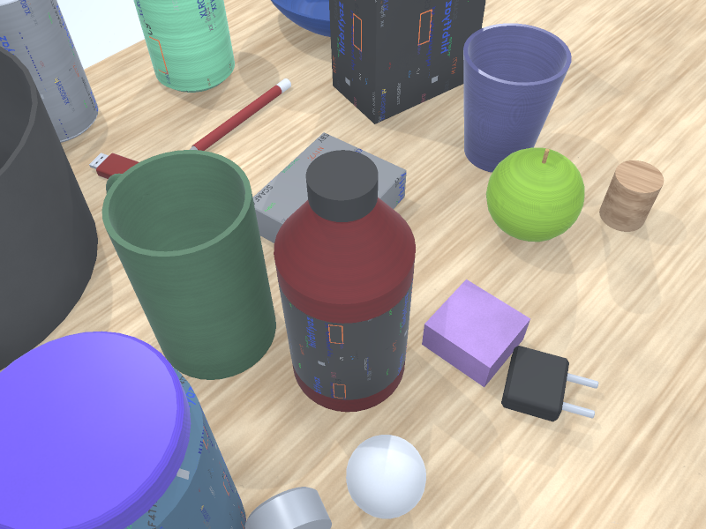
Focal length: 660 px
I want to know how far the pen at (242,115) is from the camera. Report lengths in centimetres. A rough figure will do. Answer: Close to 52 cm.
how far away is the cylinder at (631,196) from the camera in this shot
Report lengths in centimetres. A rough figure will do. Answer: Around 43 cm.
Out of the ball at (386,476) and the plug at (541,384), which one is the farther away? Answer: The plug, by depth.
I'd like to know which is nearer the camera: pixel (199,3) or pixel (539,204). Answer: Pixel (539,204) is closer.
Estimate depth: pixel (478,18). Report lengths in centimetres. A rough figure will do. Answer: About 51 cm.
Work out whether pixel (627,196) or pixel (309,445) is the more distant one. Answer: Pixel (627,196) is the more distant one.
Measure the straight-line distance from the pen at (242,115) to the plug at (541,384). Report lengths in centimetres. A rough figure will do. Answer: About 31 cm apart.
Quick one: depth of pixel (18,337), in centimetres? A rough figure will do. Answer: About 39 cm from the camera.
